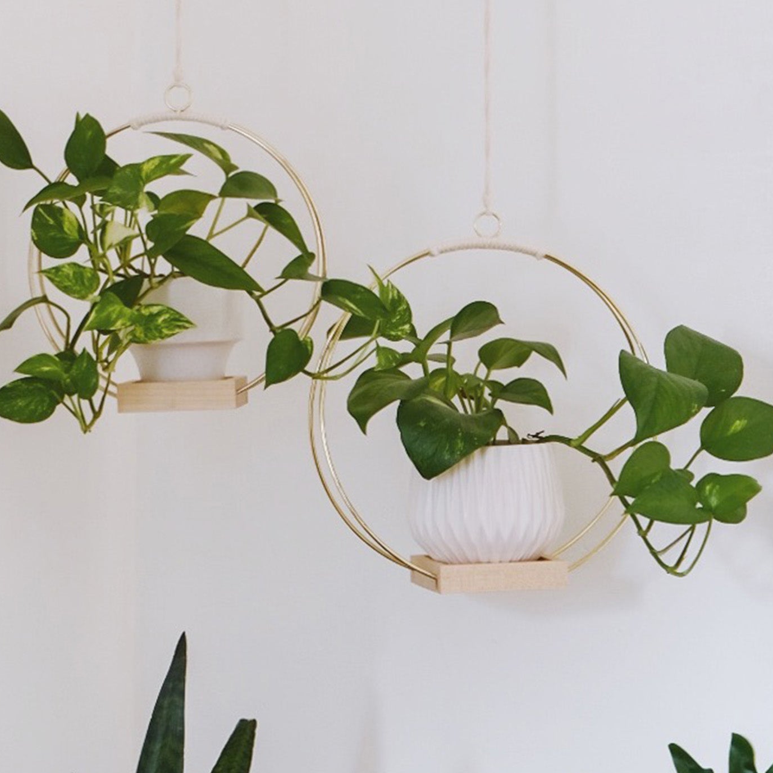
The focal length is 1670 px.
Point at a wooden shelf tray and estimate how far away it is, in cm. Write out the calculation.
Location: (489, 576)
Endpoints: (412, 576), (567, 576)
Apparent span = 567 − 412 = 155 px
True span ≈ 10.8 cm
Distance = focal length × true span ÷ apparent span = 1670 × 10.8 ÷ 155 = 116.4 cm
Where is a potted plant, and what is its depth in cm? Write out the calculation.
Location: (516, 465)
Endpoints: (348, 397), (769, 452)
Apparent span = √((769 − 348)² + (452 − 397)²) = 425 px
True span ≈ 29.7 cm
Distance = focal length × true span ÷ apparent span = 1670 × 29.7 ÷ 425 = 116.7 cm
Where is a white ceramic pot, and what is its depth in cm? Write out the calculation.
Location: (491, 507)
Endpoints: (412, 529), (561, 486)
Apparent span = √((561 − 412)² + (529 − 486)²) = 155 px
True span ≈ 10.9 cm
Distance = focal length × true span ÷ apparent span = 1670 × 10.9 ÷ 155 = 117.4 cm
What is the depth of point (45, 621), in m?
1.25
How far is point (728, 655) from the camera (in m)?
1.33
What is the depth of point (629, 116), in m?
1.34
